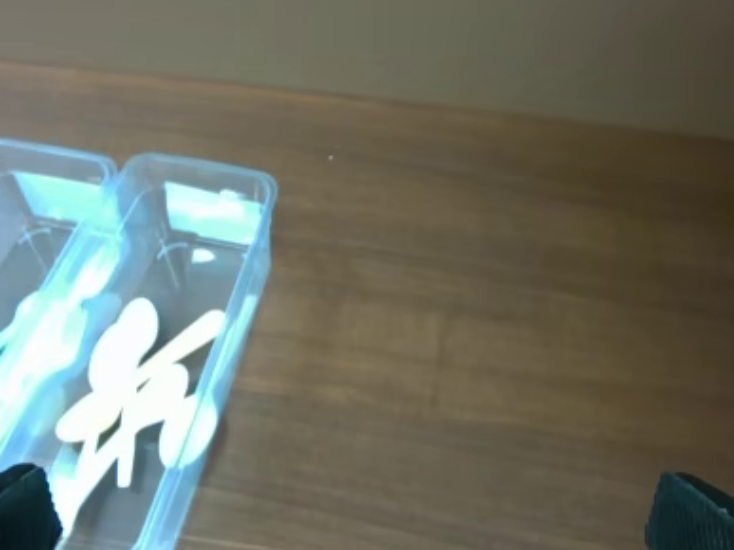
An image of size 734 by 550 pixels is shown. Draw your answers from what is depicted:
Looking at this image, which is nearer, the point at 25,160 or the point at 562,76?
the point at 25,160

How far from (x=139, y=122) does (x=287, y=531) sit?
46.8cm

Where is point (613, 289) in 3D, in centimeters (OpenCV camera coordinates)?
(23.3, 1.4, 58.6)

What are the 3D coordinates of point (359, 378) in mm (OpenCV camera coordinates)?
(-7, 86, 515)

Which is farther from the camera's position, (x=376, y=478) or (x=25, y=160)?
(x=25, y=160)

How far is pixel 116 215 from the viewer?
1.715 ft

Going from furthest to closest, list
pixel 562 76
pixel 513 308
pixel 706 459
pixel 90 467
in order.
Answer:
pixel 562 76, pixel 513 308, pixel 706 459, pixel 90 467

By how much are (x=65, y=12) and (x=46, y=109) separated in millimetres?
108

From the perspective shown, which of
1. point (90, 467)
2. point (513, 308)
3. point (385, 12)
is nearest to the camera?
point (90, 467)

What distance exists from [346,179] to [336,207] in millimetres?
41

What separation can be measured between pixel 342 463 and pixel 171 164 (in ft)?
0.927

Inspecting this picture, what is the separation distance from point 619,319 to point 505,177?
0.193m

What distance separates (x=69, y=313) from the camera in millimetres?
525

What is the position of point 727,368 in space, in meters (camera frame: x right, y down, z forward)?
(0.316, 0.083, 0.545)

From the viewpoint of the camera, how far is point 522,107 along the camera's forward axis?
713 mm

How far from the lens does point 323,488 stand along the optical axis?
0.460m

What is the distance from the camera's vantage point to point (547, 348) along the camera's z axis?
21.46 inches

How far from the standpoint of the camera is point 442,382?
0.518 meters

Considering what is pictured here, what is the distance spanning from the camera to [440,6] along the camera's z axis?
61.9 cm

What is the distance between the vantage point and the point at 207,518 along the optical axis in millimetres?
442

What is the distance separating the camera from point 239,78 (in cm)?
71.8

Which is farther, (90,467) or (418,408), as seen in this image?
(418,408)

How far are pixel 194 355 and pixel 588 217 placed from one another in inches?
16.29
